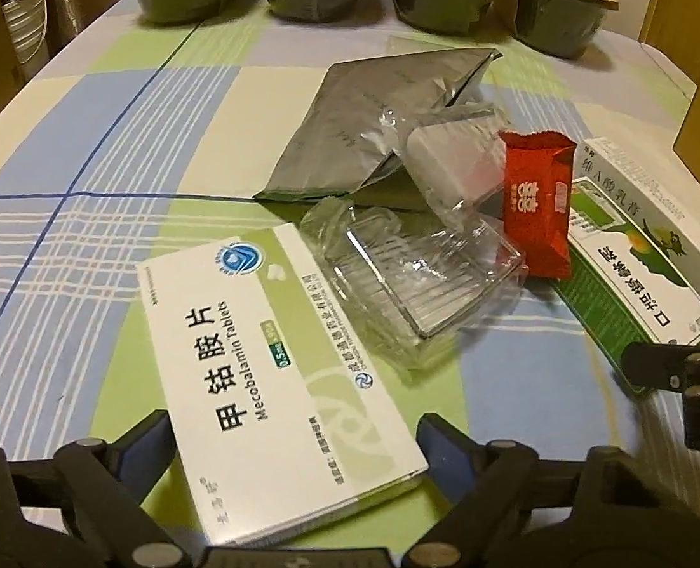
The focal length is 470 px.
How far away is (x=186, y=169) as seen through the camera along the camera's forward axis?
0.863 feet

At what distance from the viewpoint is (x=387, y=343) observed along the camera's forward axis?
0.605ft

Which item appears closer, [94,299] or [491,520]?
[491,520]

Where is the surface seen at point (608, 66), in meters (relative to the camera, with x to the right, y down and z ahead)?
(0.310, -0.256, 0.456)

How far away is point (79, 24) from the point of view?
116.6 cm

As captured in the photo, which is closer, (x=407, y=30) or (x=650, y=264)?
(x=650, y=264)

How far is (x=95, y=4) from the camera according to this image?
1153 mm

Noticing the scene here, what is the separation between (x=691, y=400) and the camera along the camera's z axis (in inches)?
4.64

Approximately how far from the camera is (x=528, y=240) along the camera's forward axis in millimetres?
202

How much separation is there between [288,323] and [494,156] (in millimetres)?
136

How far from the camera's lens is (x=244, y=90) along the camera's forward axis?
1.078ft

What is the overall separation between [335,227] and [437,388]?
76mm

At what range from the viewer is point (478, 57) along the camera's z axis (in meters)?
0.27

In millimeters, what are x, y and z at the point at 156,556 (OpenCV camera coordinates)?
(-27, 39, 55)

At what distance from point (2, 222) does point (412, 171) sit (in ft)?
0.77

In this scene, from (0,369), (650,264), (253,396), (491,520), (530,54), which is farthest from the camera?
(530,54)

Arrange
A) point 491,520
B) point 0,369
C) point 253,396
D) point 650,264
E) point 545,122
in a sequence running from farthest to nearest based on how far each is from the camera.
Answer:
point 545,122
point 650,264
point 0,369
point 253,396
point 491,520

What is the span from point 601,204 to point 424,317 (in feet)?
0.43

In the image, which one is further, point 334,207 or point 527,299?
point 527,299

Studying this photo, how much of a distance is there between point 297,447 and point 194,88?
0.30 metres

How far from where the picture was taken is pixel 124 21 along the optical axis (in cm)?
43.2

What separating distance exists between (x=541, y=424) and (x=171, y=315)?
5.98 inches

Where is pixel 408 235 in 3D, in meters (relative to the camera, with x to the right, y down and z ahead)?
(0.025, -0.020, 0.199)
